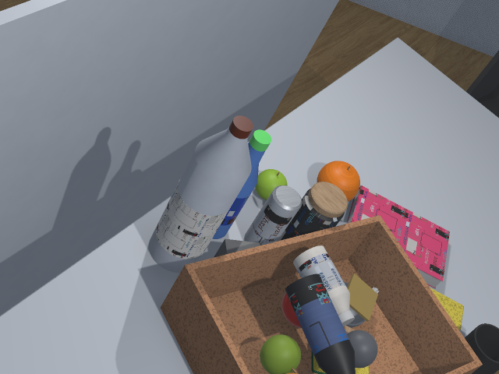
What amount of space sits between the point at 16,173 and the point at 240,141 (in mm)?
417

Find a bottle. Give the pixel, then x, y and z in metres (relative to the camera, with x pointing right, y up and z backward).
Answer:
(329, 278), at (0.123, -0.141, -1.230)

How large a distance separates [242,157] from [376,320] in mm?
444

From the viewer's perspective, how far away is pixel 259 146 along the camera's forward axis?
4.012 feet

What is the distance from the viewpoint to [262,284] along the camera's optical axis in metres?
1.34

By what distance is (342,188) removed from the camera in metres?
1.49

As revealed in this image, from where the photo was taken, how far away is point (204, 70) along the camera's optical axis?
1.66 meters

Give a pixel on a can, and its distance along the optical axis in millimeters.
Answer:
(274, 216), 1311 millimeters

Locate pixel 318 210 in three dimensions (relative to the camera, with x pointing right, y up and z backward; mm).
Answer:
(113, -39, -1313)

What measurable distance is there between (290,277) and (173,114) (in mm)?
507

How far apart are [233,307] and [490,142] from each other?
0.89 meters

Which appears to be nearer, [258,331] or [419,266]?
[258,331]

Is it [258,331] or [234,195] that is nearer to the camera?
[234,195]

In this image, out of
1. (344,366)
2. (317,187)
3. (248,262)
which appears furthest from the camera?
(317,187)

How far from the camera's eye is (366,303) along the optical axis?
1.33 meters

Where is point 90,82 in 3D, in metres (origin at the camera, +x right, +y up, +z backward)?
(-0.256, 0.168, -1.284)

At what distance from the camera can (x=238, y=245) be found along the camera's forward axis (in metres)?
1.31

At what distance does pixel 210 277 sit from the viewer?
47.78 inches

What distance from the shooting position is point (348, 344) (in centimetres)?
115.9
